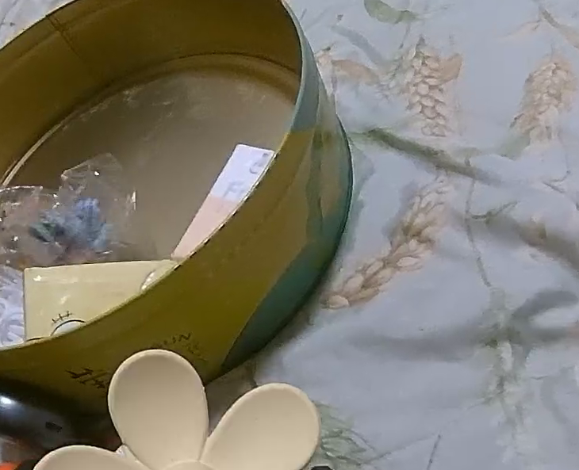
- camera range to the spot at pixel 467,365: 240 mm.
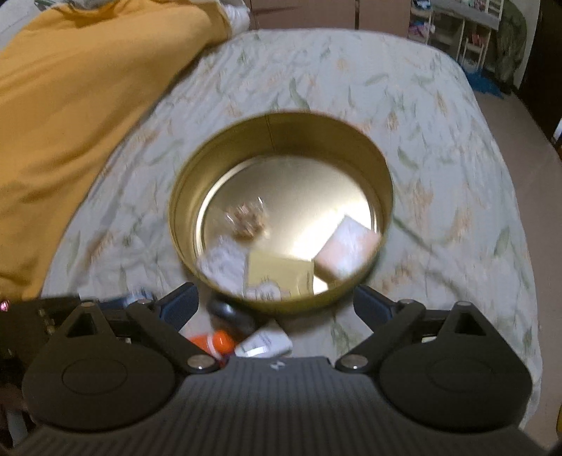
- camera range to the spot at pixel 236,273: 299 mm.
